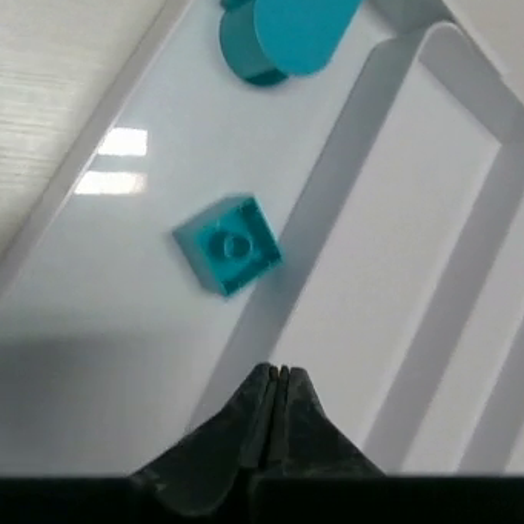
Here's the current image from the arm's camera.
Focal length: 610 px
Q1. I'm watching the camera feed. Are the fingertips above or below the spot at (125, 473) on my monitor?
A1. In the camera image, the fingertips are above the spot at (125, 473).

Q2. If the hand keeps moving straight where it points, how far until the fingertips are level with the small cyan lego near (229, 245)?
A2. The small cyan lego near (229, 245) is 95 millimeters ahead.

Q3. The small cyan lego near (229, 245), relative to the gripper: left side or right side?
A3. Left!

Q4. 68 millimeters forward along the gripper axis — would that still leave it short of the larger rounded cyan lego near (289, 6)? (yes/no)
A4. yes

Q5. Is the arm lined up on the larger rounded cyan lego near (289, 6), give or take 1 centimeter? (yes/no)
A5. no

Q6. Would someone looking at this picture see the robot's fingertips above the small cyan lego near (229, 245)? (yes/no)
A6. No.

